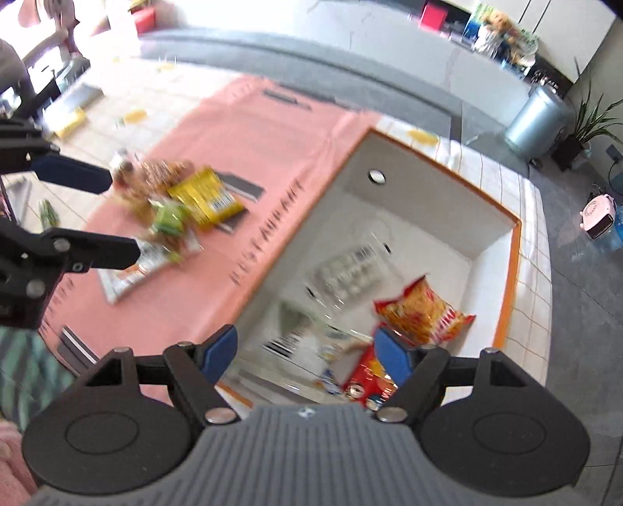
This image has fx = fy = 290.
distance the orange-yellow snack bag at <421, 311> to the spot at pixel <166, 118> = 0.491m
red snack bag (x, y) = <370, 382>
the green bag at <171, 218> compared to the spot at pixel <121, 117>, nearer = The green bag at <171, 218>
